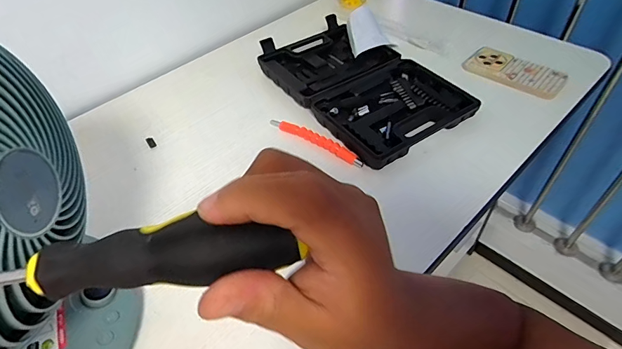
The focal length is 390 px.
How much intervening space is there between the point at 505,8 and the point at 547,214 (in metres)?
0.643

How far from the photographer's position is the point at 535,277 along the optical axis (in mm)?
1256

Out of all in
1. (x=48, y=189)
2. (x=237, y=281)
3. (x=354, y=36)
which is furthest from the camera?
(x=354, y=36)

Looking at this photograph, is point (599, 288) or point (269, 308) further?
point (599, 288)

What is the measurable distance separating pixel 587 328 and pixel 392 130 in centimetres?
108.8

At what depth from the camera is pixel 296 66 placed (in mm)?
727

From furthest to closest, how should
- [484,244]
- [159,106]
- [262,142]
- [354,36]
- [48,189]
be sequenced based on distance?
[484,244], [354,36], [159,106], [262,142], [48,189]

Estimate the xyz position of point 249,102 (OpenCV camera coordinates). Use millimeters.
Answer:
(-106, -125, 679)

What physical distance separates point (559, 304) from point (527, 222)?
0.276 m

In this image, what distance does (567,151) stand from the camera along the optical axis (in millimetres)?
1003

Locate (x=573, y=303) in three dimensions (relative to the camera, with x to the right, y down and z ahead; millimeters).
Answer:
(804, 395, 1200)

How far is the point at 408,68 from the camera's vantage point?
679 millimetres

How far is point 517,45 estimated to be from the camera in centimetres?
84.6

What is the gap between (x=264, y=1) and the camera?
1450 mm

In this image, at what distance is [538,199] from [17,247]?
4.250 ft

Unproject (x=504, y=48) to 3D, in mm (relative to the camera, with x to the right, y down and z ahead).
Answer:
(434, -284, 879)

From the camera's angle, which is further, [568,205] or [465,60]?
[568,205]

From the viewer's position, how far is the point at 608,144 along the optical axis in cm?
94.8

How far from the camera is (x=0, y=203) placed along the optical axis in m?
0.229

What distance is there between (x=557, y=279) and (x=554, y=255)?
8.1 cm

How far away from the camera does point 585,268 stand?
1.149m

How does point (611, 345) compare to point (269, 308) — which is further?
point (611, 345)

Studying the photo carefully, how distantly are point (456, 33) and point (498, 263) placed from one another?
78.7 centimetres
